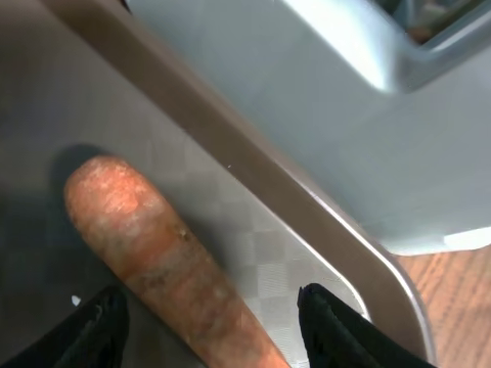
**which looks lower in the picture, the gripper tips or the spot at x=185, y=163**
The gripper tips are lower in the picture.

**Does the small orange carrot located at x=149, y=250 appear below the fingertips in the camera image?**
No.

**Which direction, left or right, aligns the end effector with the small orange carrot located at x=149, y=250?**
Left, I think.

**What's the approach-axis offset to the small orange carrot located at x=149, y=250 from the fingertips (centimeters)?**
0.6 cm or so.

